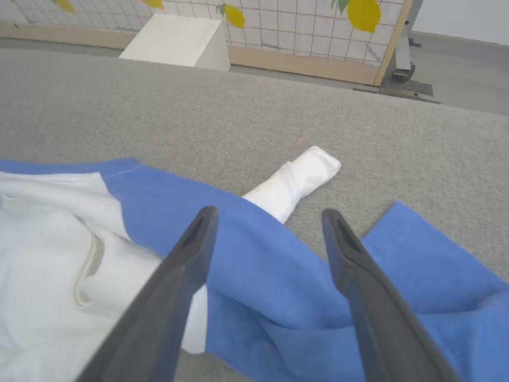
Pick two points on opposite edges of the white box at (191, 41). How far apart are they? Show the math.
Real size ≈ 24.4 cm
Endpoints: (135, 35), (226, 45)
Apparent size = √((226 - 135)² + (45 - 35)²) = 92 px
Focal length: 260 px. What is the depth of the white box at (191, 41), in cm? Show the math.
Depth = focal length × real size / apparent size = 260 × 24.4 / 92 = 69.0 cm
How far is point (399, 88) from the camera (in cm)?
71.4
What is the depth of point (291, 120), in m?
0.247
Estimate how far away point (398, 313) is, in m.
0.063
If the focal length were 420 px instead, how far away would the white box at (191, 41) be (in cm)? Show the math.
Depth = focal length × real size / apparent size = 420 × 24.4 / 92 = 111.4 cm
